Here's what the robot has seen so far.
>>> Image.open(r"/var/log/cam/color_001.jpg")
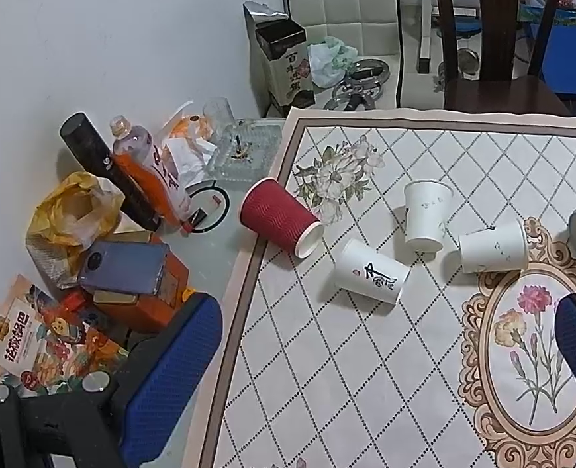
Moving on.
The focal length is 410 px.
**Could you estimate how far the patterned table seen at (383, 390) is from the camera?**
Roughly 18.9 in.

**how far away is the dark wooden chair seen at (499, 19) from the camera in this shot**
39.0 in from the camera.

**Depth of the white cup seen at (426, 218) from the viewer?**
The camera is 20.8 in from the white cup seen at (426, 218).

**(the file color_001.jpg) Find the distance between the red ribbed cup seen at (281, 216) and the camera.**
Looks like 22.8 in.

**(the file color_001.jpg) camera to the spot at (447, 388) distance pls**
About 18.0 in.

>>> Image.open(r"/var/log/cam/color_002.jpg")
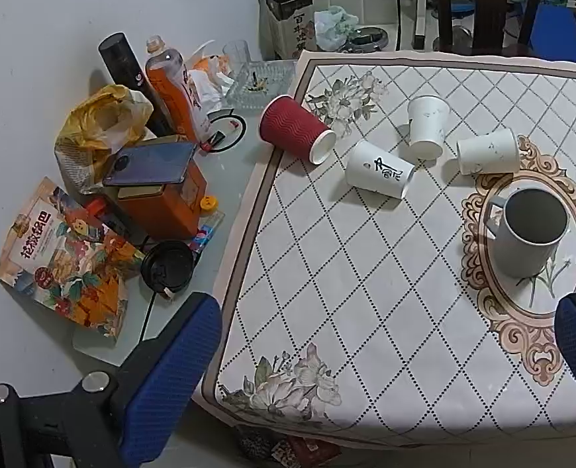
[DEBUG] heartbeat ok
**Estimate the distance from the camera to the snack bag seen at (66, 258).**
21.0 in, roughly.

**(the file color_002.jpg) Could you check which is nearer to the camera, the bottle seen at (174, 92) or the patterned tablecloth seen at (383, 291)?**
Closer: the patterned tablecloth

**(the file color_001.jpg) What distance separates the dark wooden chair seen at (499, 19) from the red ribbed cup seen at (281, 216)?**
Roughly 38.8 in.

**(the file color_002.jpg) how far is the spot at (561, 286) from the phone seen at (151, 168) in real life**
Just about 23.4 in.

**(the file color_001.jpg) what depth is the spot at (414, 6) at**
Roughly 79.6 in.

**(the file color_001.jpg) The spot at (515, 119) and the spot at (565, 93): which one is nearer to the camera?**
It looks like the spot at (515, 119) is nearer.

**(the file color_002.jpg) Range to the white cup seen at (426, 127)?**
Maybe 22.8 in.

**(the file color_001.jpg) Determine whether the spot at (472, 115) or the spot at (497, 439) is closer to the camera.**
The spot at (497, 439) sits closer.

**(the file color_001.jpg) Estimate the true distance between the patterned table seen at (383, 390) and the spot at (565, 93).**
It comes to 58.5 in.

